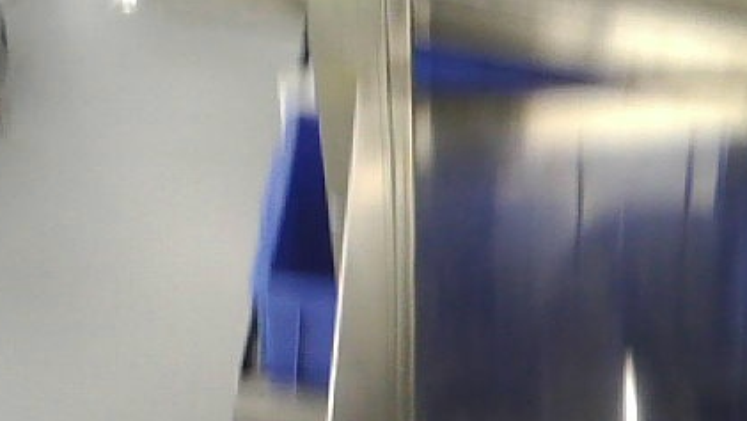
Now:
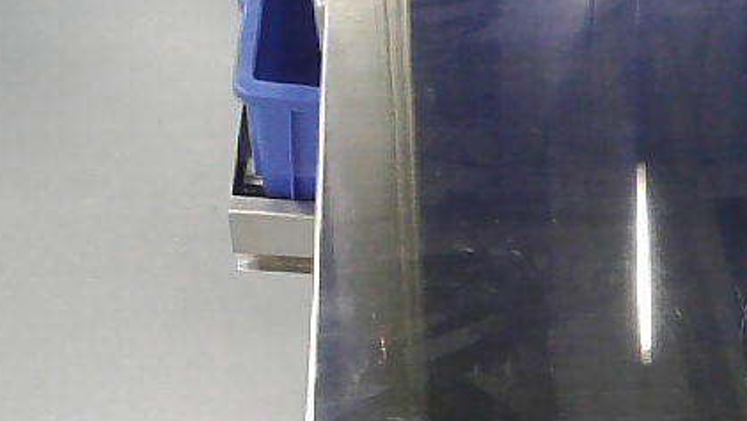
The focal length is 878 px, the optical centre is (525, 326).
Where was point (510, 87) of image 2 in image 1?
[507, 296]
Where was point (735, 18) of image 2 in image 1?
[709, 238]
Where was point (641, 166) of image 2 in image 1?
[628, 366]
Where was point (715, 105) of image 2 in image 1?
[694, 312]
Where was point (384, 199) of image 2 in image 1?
[390, 393]
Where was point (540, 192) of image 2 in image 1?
[534, 387]
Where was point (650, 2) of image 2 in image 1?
[632, 225]
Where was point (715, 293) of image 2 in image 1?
out of view
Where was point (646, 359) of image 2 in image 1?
out of view
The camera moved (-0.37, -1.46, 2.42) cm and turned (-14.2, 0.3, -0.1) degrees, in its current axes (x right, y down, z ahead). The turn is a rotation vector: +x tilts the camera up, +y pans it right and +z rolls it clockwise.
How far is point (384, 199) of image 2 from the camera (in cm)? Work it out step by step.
Match in image 1: (390, 393)
Lens distortion: small
Without the rotation = (390, 393) rotated by (14.2, -0.3, 0.1) degrees = (384, 173)
Disparity in y = 173 − 199 = -26 px
Pixels from centre = 173 − 326 = -153 px
Depth = (focal length × move down − pixels from centre × move ahead) ÷ disparity = (878 × (-1.46) − (-153) × 2.42) ÷ (-26) = (-1281.88 − (-370.26)) ÷ (-26) = -911.62 ÷ (-26) = 35.1 cm
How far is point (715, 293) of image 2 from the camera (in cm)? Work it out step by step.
Match in image 1: out of view, so can't triangulate
Depth ≈ 33.5 cm
